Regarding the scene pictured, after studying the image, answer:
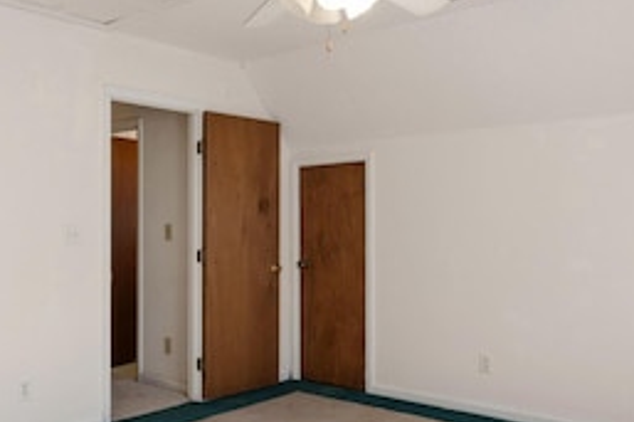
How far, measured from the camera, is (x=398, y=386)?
17.0 ft

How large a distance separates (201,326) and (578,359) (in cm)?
248

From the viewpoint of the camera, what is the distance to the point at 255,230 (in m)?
5.26

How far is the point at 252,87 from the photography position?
525 cm

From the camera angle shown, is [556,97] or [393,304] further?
[393,304]

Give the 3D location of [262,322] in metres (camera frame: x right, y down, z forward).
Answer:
(-0.46, 0.89, 5.34)

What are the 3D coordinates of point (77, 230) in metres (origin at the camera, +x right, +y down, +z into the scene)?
(-1.47, 0.12, 3.95)

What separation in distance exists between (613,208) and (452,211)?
3.31 ft

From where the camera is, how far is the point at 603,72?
4.15 m

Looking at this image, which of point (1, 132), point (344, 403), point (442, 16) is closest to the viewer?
point (1, 132)

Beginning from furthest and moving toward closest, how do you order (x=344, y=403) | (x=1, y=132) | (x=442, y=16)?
1. (x=344, y=403)
2. (x=442, y=16)
3. (x=1, y=132)

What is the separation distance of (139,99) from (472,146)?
2303mm

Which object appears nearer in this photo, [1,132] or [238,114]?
[1,132]

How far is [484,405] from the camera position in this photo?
482 centimetres

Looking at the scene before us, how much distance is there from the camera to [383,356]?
525 cm

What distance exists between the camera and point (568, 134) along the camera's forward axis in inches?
179

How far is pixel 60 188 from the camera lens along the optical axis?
3.85 metres

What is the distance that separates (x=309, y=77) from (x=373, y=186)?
0.97 m

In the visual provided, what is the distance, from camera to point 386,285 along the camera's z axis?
17.2 ft

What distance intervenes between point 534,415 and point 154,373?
2806 millimetres

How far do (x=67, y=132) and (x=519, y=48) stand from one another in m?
2.69

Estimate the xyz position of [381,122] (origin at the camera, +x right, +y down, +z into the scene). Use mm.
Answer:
(431, -641, 5103)
